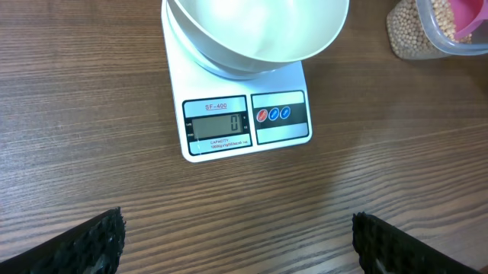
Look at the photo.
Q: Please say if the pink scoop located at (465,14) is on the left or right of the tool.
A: right
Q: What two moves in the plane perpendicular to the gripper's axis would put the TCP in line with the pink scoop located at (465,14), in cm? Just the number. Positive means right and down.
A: 29.5, -7.5
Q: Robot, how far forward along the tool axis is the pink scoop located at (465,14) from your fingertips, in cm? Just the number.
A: 29.7
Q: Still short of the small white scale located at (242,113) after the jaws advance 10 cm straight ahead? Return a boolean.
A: true
